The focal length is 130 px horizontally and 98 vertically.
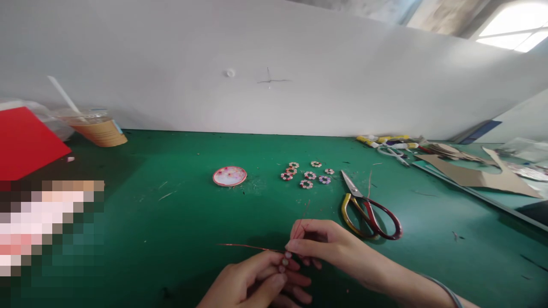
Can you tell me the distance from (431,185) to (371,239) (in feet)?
1.099

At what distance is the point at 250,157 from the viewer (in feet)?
1.298

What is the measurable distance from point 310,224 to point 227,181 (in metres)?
0.201

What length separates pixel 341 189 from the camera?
0.319 metres

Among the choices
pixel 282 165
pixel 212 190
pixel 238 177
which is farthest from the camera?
pixel 282 165

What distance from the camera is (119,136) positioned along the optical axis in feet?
1.289

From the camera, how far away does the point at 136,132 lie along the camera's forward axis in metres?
0.472

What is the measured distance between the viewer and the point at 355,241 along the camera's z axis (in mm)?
154

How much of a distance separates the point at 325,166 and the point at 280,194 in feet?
0.608

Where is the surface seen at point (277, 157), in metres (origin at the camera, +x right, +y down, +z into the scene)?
(0.015, 0.012, 0.413)

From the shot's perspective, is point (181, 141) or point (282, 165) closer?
point (282, 165)

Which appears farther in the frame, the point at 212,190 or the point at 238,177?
the point at 238,177

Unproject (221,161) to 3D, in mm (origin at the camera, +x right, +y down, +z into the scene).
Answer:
(-141, 27, 367)

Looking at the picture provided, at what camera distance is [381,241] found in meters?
0.227

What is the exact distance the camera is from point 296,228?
0.177 meters

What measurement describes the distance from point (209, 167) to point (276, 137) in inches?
11.77

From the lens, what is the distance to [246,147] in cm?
44.2

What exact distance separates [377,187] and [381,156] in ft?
0.717

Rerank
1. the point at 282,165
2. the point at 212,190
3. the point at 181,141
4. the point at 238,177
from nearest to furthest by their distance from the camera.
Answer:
the point at 212,190, the point at 238,177, the point at 282,165, the point at 181,141

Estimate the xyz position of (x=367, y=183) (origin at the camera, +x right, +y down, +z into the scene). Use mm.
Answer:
(251, 103, 351)

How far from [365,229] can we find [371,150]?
42.2cm

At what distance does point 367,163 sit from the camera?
434 mm
